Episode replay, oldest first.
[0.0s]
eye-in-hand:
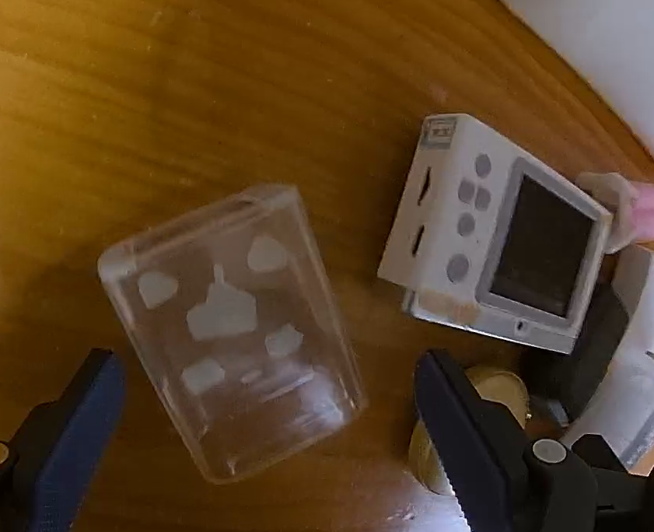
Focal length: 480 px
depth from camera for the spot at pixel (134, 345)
97 millimeters
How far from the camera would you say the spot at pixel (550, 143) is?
173 millimeters
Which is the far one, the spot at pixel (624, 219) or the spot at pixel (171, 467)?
the spot at pixel (624, 219)
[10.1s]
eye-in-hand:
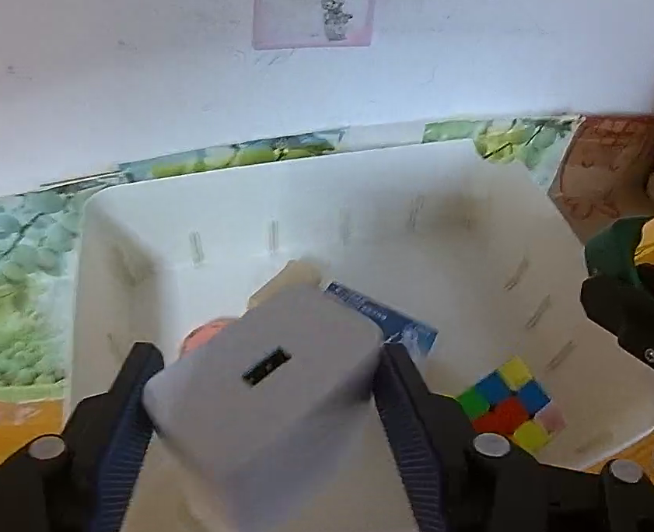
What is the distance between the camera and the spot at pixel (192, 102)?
269 millimeters
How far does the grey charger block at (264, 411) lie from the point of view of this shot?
93 millimeters
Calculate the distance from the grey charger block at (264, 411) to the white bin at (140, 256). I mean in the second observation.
279 millimeters
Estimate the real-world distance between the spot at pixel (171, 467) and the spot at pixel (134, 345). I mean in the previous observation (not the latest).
58 millimeters
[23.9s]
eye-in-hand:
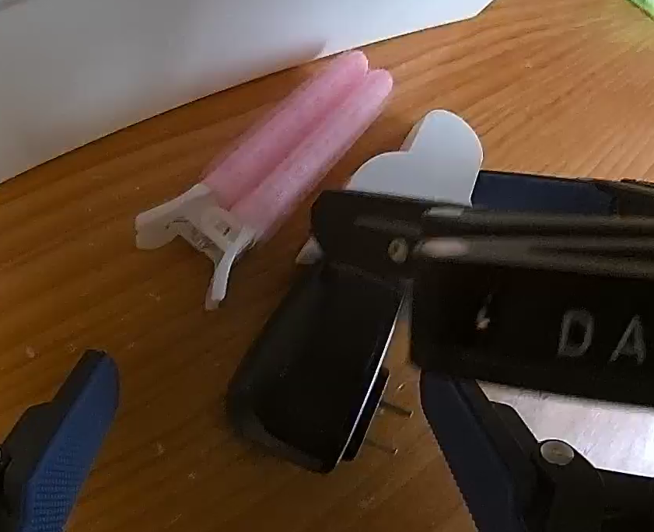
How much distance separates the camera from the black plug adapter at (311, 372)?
124 millimeters
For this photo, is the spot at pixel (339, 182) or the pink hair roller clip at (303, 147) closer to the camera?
the pink hair roller clip at (303, 147)
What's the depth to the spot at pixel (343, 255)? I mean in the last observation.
123 millimeters
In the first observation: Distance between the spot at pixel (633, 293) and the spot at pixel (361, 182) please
152 millimeters
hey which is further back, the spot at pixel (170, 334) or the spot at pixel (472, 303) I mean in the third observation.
the spot at pixel (170, 334)
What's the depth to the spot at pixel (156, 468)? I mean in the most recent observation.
125 millimeters
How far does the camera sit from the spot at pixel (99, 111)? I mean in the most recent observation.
123 millimeters
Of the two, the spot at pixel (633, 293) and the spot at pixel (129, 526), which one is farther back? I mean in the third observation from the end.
the spot at pixel (633, 293)
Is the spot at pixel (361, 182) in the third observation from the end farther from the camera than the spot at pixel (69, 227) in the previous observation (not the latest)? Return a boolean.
false
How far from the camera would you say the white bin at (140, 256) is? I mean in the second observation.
339 millimeters
